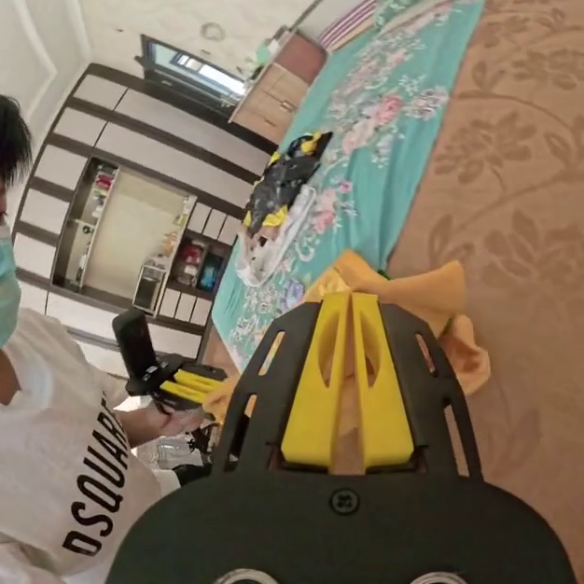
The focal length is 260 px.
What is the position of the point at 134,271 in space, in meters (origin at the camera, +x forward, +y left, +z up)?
(3.302, 2.160, 0.287)

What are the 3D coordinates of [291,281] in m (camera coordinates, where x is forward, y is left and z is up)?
(0.728, 0.002, 0.030)

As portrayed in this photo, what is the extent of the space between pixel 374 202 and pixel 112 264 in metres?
3.727

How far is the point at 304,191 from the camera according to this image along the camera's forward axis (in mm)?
819

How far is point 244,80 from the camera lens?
1.979 meters

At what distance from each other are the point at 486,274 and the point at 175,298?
3415 mm

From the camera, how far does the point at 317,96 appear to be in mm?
1159

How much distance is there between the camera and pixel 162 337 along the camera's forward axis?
3.202m

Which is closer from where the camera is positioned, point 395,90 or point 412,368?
point 412,368

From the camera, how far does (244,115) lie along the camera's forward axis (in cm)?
199.0

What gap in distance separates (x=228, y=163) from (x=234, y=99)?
0.931m

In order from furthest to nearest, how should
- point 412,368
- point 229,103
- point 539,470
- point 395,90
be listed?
point 229,103 → point 395,90 → point 539,470 → point 412,368

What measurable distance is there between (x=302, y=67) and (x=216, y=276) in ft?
8.667

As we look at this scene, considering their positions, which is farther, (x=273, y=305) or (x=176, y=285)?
(x=176, y=285)

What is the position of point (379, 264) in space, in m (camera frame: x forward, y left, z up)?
(0.459, -0.158, 0.051)

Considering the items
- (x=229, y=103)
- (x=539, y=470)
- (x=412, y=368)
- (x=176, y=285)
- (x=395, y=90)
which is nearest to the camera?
(x=412, y=368)

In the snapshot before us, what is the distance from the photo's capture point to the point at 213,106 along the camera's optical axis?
265.5 cm

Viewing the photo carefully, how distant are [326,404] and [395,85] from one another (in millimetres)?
875

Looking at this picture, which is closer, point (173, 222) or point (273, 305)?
point (273, 305)

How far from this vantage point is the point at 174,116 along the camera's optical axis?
2.710m

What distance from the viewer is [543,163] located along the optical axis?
22.8 centimetres

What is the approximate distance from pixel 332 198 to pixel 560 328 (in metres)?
0.603

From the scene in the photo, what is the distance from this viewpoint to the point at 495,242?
280 mm
